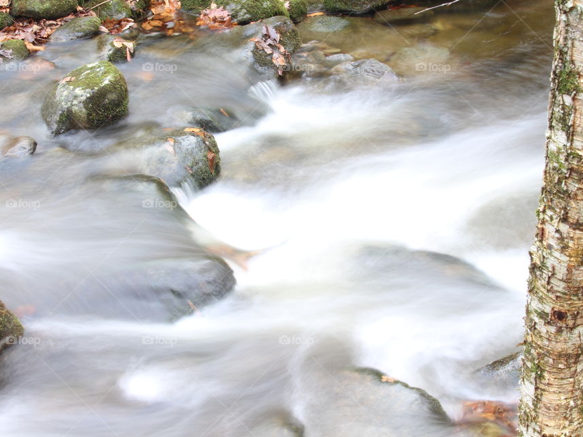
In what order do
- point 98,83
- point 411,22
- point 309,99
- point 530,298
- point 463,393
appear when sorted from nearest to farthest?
point 530,298 < point 463,393 < point 98,83 < point 309,99 < point 411,22

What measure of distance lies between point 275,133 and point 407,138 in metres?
1.76

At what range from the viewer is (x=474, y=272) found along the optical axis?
5852 millimetres

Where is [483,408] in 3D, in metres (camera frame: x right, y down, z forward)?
(1.30, 1.29, 4.23)

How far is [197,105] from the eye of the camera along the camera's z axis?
8389mm

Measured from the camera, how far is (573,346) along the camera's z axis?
237 centimetres

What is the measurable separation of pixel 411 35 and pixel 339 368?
7463mm

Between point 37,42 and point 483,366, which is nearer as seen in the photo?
point 483,366

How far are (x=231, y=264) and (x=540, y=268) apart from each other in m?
3.95

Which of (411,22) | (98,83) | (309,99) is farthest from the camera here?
(411,22)

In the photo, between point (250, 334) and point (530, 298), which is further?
point (250, 334)

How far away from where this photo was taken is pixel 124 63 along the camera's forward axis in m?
9.41

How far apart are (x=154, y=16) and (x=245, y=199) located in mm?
5405

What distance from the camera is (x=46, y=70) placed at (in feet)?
30.0

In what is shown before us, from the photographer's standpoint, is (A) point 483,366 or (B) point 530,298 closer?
(B) point 530,298

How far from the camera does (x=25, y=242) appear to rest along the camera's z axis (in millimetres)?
6093

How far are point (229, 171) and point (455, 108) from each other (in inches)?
133

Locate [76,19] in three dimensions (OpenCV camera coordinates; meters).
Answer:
(-3.59, -3.32, 10.33)

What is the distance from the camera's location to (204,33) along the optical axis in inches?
405

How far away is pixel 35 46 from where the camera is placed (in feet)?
32.3

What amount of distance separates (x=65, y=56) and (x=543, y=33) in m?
7.69

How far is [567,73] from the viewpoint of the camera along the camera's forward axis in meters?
1.87

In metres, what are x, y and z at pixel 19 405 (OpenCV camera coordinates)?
(-1.96, 1.35, 4.46)
